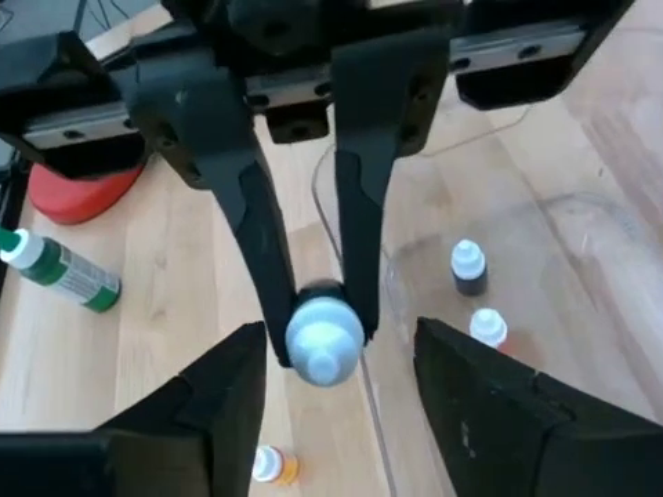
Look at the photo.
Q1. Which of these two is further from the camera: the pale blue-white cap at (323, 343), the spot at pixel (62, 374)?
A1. spot at pixel (62, 374)

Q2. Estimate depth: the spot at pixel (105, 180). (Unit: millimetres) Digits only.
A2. 412

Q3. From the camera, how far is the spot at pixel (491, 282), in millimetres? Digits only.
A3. 273

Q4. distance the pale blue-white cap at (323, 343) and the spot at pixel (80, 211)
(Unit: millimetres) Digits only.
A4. 412

